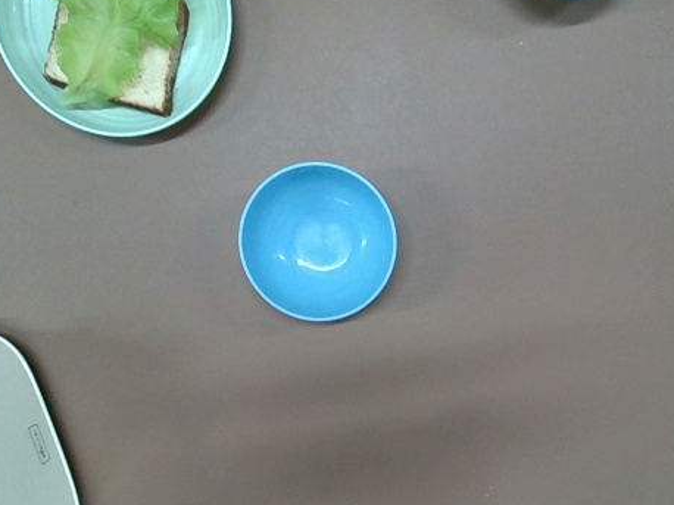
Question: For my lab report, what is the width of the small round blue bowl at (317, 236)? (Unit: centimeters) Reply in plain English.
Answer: The true width of the small round blue bowl at (317, 236) is 13.6 centimeters.

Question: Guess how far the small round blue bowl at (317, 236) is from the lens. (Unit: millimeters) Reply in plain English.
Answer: Looking through the camera, the small round blue bowl at (317, 236) is about 523 millimeters away.

